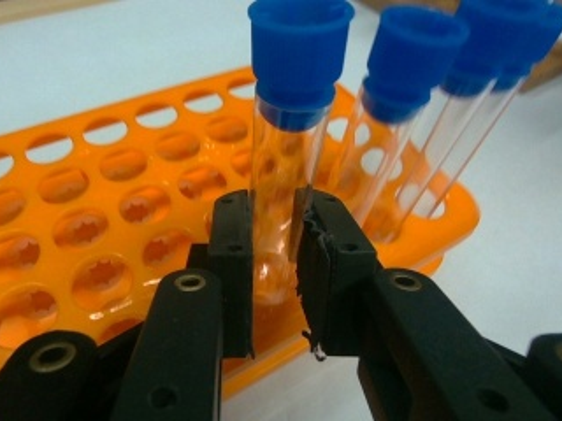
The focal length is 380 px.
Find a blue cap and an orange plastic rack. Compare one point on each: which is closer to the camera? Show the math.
Blue cap: pixel (420, 34), depth ≈ 7.0 cm
Orange plastic rack: pixel (32, 227), depth ≈ 12.7 cm
Depths: 7.0 < 12.7
Answer: blue cap
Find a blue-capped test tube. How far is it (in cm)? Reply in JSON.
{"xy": [299, 27], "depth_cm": 4.8}
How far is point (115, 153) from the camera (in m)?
0.15
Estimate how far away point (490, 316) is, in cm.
16.5
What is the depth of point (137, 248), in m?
0.12
